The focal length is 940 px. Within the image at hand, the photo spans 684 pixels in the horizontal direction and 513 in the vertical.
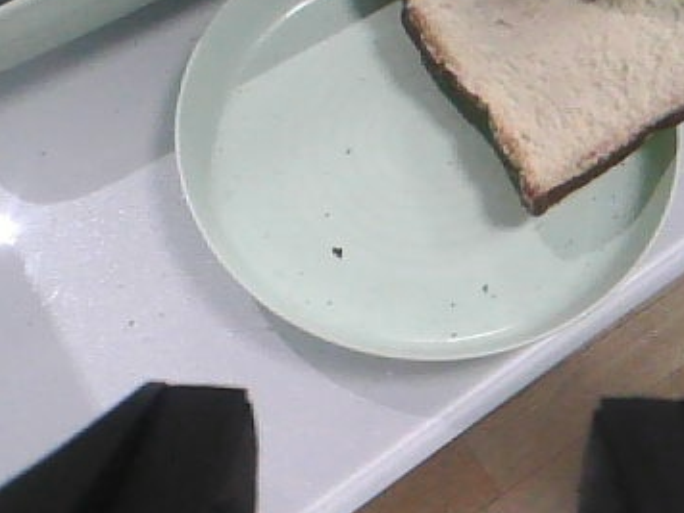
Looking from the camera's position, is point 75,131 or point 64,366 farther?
point 75,131

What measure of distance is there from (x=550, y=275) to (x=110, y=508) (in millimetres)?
262

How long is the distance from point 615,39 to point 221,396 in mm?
268

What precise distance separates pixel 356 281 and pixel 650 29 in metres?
0.141

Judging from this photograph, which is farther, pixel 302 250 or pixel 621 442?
pixel 302 250

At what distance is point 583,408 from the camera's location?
3.486ft

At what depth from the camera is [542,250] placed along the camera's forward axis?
0.340 m

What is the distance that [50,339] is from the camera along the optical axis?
34.2 centimetres

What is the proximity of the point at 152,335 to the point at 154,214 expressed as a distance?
0.154 ft

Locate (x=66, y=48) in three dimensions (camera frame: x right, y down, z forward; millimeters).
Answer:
(-109, -83, 386)

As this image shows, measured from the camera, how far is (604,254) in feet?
1.105

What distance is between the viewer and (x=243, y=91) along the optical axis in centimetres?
37.1

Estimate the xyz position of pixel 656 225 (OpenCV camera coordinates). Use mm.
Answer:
(111, -11, 325)

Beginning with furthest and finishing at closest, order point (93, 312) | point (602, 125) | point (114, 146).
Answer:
point (114, 146)
point (93, 312)
point (602, 125)

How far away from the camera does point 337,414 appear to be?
32.6 cm

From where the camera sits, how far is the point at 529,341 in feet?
1.041

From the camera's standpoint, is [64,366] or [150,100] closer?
[64,366]

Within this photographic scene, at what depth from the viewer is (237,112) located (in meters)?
0.368

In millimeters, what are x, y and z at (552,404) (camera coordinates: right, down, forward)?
(241, 170, 1067)

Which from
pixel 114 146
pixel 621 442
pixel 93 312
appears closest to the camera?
pixel 621 442

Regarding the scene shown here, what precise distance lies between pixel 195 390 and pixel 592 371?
101.8cm

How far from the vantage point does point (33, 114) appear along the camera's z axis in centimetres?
37.6

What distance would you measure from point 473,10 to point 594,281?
0.110m
